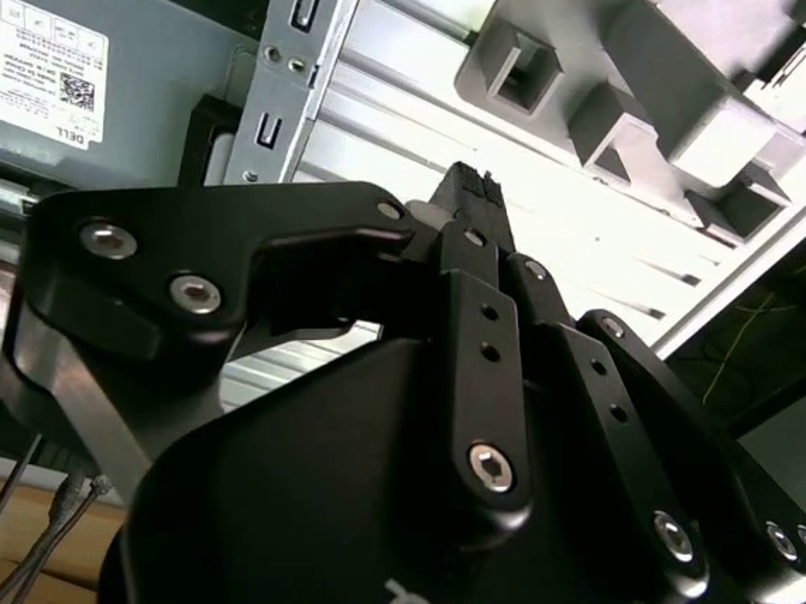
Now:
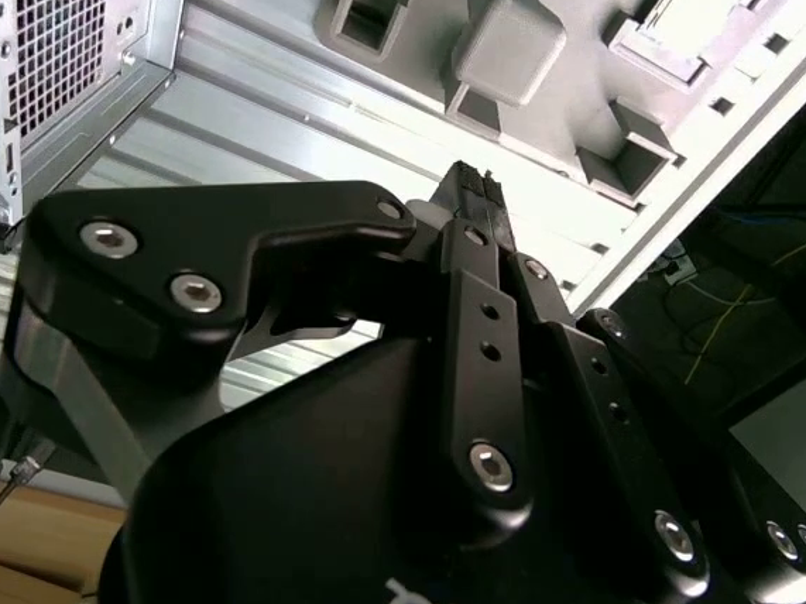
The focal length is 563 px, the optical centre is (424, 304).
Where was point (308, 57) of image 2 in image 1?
[443, 108]
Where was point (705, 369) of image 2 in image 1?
[725, 374]
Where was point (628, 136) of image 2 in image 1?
[750, 186]
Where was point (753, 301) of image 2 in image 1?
[775, 308]
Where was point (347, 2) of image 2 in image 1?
[509, 67]
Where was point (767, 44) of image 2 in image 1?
out of view
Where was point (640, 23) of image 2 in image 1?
[766, 82]
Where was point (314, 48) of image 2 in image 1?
[450, 101]
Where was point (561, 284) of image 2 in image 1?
[647, 311]
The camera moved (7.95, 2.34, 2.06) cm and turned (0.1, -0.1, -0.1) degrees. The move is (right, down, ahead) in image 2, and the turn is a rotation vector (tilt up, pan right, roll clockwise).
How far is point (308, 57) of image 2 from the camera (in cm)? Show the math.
In image 1: (443, 108)
Lens distortion: small
Without the rotation = (443, 108) rotated by (-0.1, 0.1, 0.1) degrees = (444, 109)
Disparity in x = 444 - 308 = 136 px
Pixels from centre = 444 - 424 = 20 px
Depth = (focal length × move right - pixels from centre × move ahead) / disparity = (563 × 7.95 - 20 × 2.06) / 136 = (4475.85 - 41.2) / 136 = 4434.65 / 136 = 32.6 cm
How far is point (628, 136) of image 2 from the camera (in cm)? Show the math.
In image 1: (750, 186)
Lens distortion: small
Without the rotation = (750, 186) rotated by (-0.1, 0.1, 0.1) degrees = (751, 187)
Disparity in x = 751 - 628 = 123 px
Pixels from centre = 751 - 424 = 327 px
Depth = (focal length × move right - pixels from centre × move ahead) / disparity = (563 × 7.95 - 327 × 2.06) / 123 = (4475.85 - 673.62) / 123 = 3802.23 / 123 = 30.9 cm
